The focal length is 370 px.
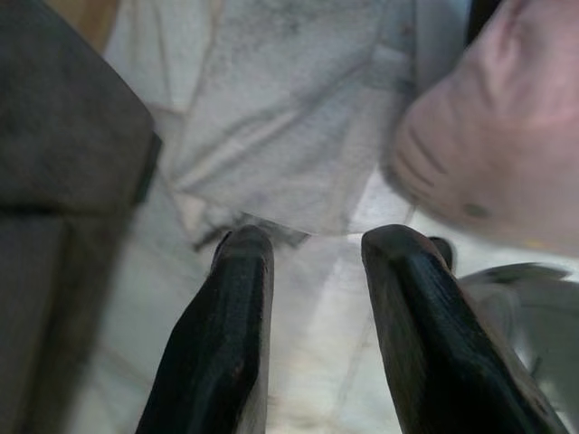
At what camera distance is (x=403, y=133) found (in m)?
0.486

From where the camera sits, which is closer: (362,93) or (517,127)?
(517,127)

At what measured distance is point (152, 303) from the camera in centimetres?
65.5

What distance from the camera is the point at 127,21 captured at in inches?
26.87

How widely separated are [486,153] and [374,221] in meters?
0.269

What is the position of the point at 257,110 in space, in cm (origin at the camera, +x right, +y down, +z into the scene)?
(-6.0, -18.0, 64.1)

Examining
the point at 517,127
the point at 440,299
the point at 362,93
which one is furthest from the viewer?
the point at 362,93

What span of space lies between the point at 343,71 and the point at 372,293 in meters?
0.595

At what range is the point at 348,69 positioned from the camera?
624 millimetres

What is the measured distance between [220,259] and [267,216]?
0.558m

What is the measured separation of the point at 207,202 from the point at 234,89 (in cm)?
20.5

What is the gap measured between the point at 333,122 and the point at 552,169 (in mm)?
359

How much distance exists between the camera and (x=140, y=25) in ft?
2.222

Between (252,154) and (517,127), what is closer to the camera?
(517,127)

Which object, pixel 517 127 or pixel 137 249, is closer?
pixel 517 127

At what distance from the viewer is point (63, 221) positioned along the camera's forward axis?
0.431 meters

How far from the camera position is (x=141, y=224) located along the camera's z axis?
2.159 ft

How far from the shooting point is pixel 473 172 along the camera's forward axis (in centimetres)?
38.3

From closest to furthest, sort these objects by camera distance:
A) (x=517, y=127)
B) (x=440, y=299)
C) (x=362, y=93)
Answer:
1. (x=440, y=299)
2. (x=517, y=127)
3. (x=362, y=93)

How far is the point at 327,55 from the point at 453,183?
34.1cm

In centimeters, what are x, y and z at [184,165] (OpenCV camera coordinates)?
(-19.1, -8.6, 65.4)

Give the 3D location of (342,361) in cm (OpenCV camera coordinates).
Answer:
(8.5, 24.7, 61.8)

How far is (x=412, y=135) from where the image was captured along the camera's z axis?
0.458m
